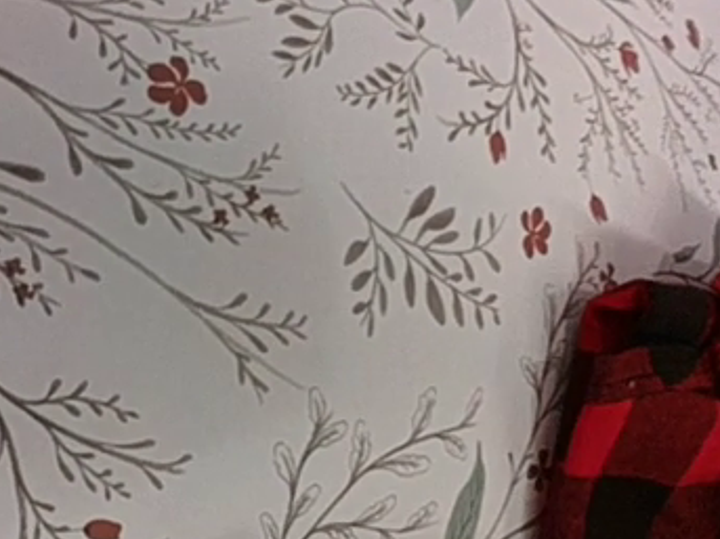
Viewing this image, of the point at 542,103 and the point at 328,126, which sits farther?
the point at 542,103

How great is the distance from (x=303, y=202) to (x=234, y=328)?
37 millimetres

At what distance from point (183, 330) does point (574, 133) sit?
162 mm

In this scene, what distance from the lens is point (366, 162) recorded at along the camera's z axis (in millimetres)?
192

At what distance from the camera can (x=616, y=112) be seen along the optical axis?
269mm

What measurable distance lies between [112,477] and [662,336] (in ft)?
0.567

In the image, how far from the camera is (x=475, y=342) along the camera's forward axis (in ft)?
0.699

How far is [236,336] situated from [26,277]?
0.051 m

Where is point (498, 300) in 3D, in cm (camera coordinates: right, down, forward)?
(4.3, 1.0, 22.0)

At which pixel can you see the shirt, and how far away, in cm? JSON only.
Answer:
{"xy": [700, 472], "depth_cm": 23.3}

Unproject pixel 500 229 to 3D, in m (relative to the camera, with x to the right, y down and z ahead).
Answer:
(0.044, -0.012, 0.222)

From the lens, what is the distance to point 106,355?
14.7 cm

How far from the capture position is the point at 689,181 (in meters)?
0.303

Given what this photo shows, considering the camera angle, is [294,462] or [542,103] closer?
[294,462]

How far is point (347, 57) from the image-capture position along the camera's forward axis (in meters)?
0.190

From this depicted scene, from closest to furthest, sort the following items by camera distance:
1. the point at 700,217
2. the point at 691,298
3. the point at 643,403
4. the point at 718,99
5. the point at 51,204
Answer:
the point at 51,204 < the point at 643,403 < the point at 691,298 < the point at 700,217 < the point at 718,99

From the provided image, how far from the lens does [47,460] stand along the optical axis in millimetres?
137

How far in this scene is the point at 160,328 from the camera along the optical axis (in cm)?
15.5
